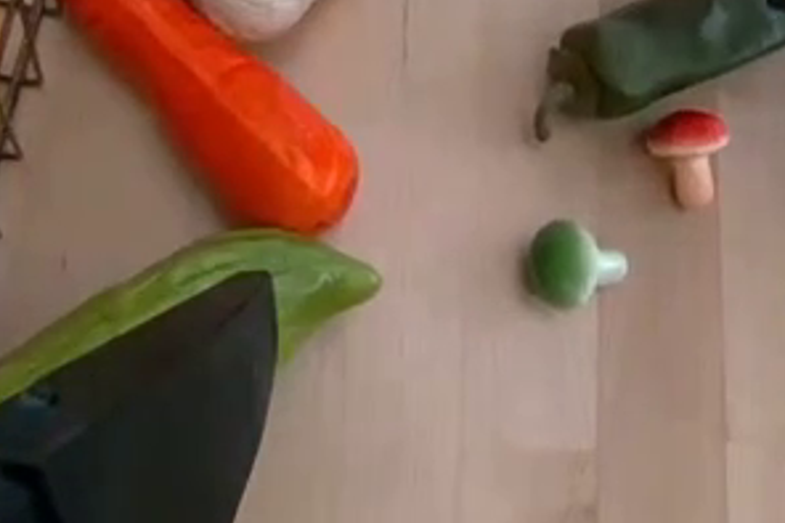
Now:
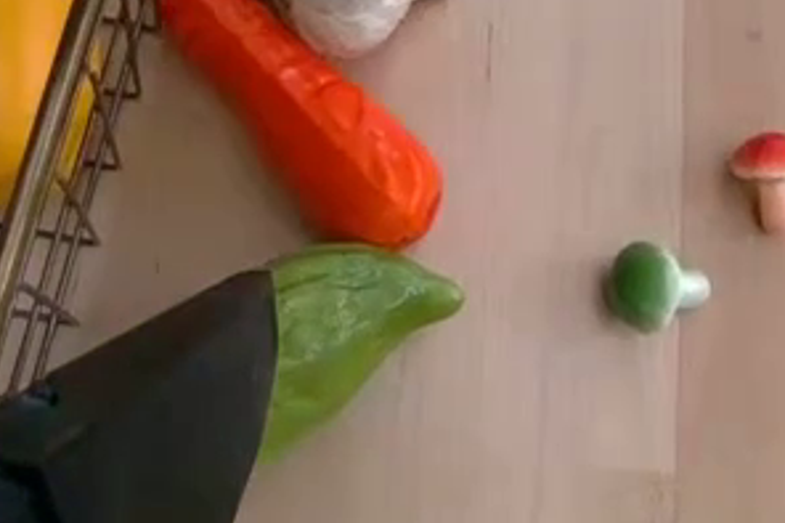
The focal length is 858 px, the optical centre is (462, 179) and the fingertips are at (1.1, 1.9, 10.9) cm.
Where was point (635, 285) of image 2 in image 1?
[553, 264]
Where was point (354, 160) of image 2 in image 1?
[267, 145]
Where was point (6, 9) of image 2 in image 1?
out of view
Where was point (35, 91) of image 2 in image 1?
out of view
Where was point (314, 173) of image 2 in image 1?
[226, 159]
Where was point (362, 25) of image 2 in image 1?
[272, 7]
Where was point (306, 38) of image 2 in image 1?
[214, 20]
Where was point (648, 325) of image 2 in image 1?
[567, 303]
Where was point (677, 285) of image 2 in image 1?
[595, 263]
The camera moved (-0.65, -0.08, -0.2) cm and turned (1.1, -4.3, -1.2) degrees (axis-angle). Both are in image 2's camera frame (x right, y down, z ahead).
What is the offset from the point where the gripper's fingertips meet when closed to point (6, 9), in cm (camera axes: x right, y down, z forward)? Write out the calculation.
Same point in image 1: out of view, so can't triangulate
Estimated depth ≈ 22.6 cm
Right of the camera = (x - centre x) · depth / focal length = (6 - 462) · 22.6 / 858 = -12.0 cm
Down from the camera = (y - centre y) · depth / focal length = (9 - 179) · 22.6 / 858 = -4.5 cm
From the fingertips = (right, down, depth) - fingertips = (-12.0, -4.5, 22.6) - (1.1, 1.9, 10.9) = (-13.1, -6.4, 11.7) cm
Is that point where the fingertips would close? no
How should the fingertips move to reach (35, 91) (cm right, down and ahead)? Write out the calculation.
Same point in image 1: out of view, so can't triangulate
Estimated depth ≈ 22.7 cm
Right of the camera = (x - centre x) · depth / focal length = (35 - 462) · 22.7 / 858 = -11.3 cm
Down from the camera = (y - centre y) · depth / focal length = (91 - 179) · 22.7 / 858 = -2.3 cm
From the fingertips = (right, down, depth) - fingertips = (-11.3, -2.3, 22.7) - (1.1, 1.9, 10.9) = (-12.4, -4.2, 11.8) cm
Is that point where the fingertips would close? no
